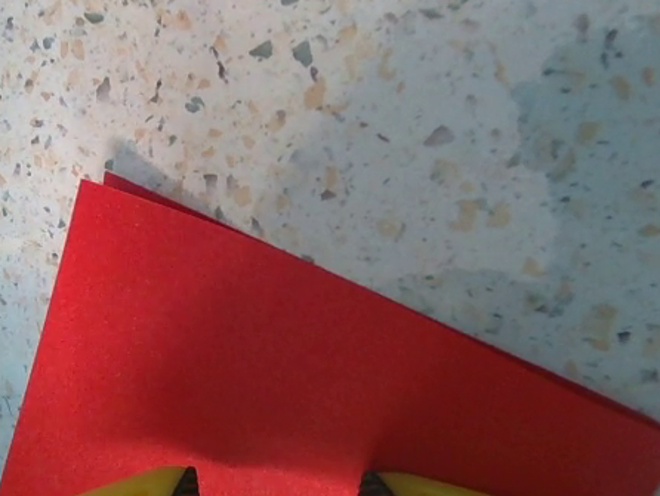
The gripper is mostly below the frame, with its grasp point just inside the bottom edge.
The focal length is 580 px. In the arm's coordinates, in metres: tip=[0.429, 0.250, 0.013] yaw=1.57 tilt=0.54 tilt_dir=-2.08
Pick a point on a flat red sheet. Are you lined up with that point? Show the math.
Flat red sheet: at (304, 348)
Going straight down, the gripper lands at: (297, 481)
Gap right in the picture ≈ 0.001 m
Gap up in the picture ≈ 0.024 m
Picture right, in the arm's axes = (cos(yaw), sin(yaw)) = (cos(1.57), sin(1.57)) = (0.001, 1.000)
Picture up, in the arm's axes = (-sin(yaw), cos(yaw)) = (-1.000, 0.001)
Move = gap right × picture right + gap up × picture up = 0.001 × (0.001, 1.000) + 0.024 × (-1.000, 0.001) = (-0.024, 0.001) m
Target = tip + move = (0.429, 0.250) + (-0.024, 0.001) = (0.405, 0.251) m
Distance to move = √((-0.024)² + 0.001²) = 0.024 m
Lined up (within 0.02 m)? 0.024 ≥ 0.02, so no
